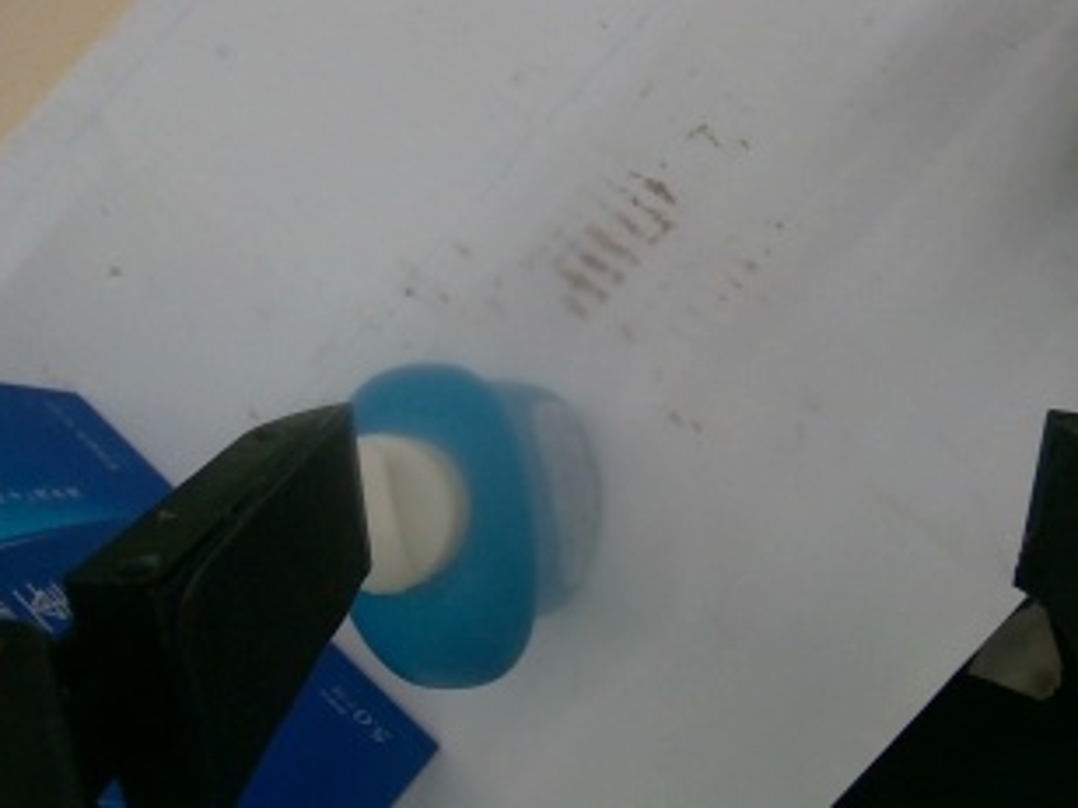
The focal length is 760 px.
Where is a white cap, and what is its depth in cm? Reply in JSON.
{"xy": [411, 480], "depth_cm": 15.2}
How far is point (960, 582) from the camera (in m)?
0.33
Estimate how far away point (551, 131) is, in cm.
35.6
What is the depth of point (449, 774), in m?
0.34
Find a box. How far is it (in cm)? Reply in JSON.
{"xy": [15, 484], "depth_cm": 27.7}
